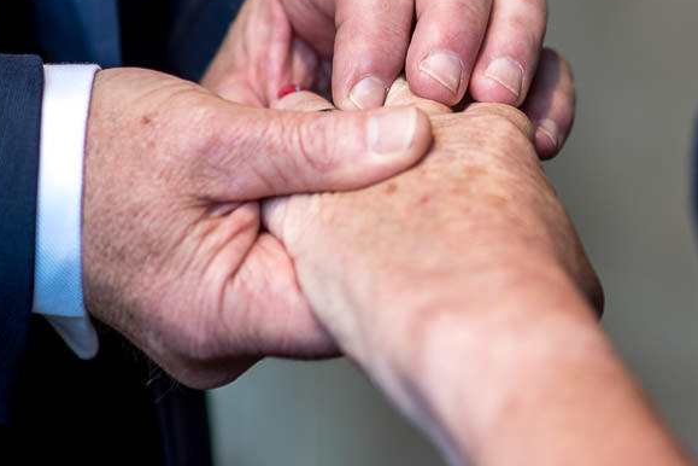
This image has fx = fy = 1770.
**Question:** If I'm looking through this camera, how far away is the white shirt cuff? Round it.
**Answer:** About 52 cm

